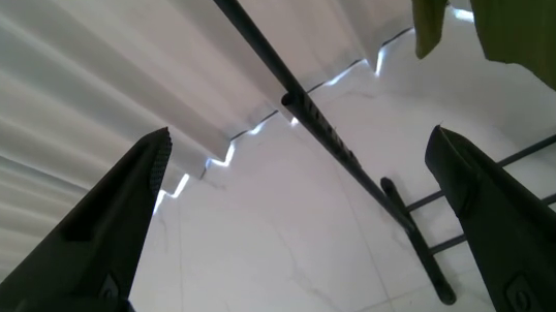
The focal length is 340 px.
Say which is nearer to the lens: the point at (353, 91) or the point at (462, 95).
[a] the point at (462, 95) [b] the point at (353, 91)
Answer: a
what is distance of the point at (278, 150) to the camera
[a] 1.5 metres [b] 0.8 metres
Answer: a
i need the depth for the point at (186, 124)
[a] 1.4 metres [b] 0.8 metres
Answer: a
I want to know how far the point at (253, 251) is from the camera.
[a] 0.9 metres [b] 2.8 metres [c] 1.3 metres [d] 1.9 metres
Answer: c
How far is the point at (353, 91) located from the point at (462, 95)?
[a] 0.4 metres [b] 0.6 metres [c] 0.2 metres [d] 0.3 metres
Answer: a
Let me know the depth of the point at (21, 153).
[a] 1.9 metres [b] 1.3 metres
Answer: b
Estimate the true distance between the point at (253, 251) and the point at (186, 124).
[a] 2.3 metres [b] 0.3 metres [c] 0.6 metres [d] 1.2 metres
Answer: c
